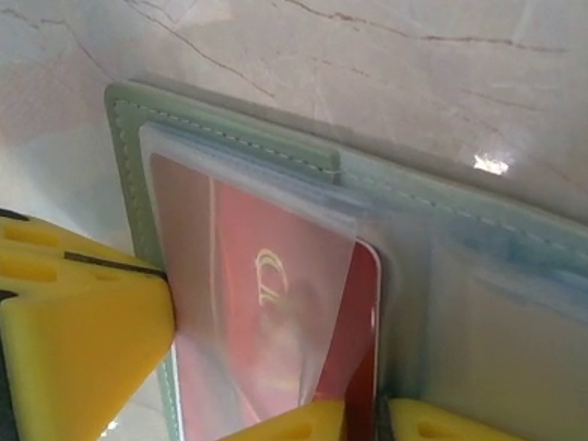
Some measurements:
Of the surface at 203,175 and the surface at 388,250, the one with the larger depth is the surface at 203,175.
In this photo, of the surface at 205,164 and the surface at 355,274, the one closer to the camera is the surface at 355,274.
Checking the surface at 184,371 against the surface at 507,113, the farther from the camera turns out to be the surface at 184,371.
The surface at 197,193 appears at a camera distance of 108 millimetres.
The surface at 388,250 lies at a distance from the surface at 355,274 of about 6 millimetres.
